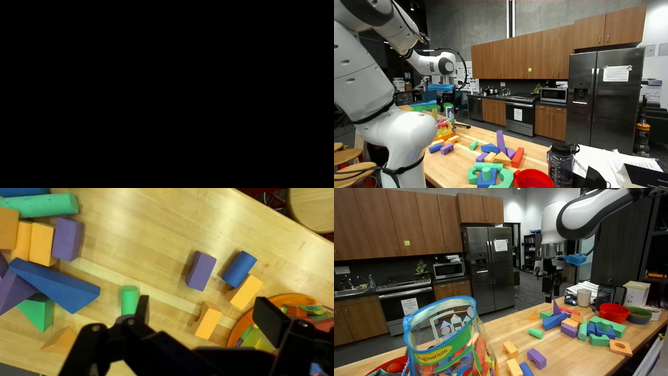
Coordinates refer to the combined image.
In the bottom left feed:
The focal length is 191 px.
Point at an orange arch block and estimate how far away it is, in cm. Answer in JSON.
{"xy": [208, 321], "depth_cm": 43.5}
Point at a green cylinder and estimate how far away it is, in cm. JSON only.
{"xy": [129, 300], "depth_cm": 40.9}
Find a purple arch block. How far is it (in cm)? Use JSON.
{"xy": [201, 271], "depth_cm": 39.8}
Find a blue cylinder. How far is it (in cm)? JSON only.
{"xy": [239, 269], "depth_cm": 40.7}
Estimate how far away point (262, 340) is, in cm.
43.0
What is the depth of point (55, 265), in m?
0.411
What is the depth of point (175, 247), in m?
0.418
